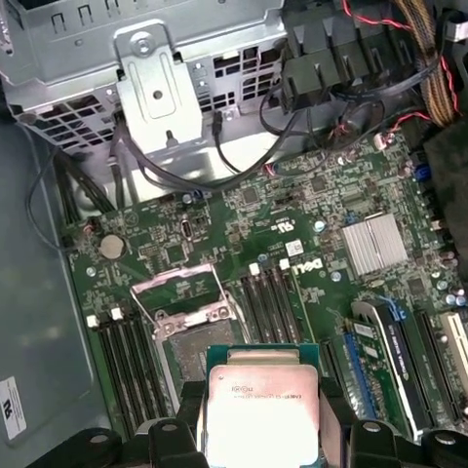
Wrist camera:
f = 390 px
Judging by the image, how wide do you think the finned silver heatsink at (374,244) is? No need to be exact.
approximately 4 cm
